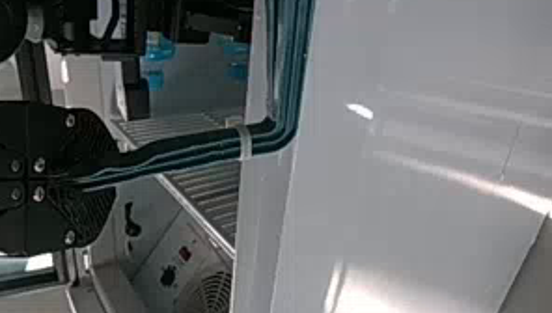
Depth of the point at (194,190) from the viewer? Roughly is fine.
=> Roughly 45cm.
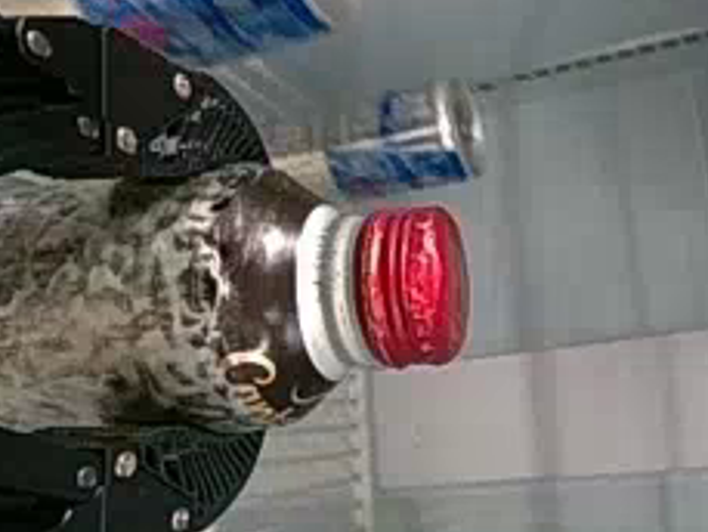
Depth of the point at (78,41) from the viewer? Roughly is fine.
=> Roughly 14cm.
